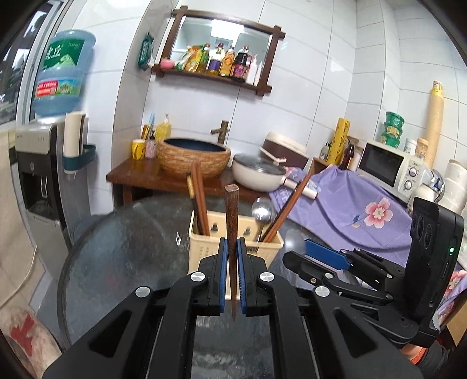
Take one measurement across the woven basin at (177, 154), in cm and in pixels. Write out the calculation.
Real size ≈ 35.0 cm
Edge pixels: (156, 155), (228, 162)
Size in pixels = √((228 - 156)² + (162 - 155)²) = 72 px
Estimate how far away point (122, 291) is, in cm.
25.7
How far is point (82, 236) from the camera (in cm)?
33.0
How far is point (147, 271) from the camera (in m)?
0.323
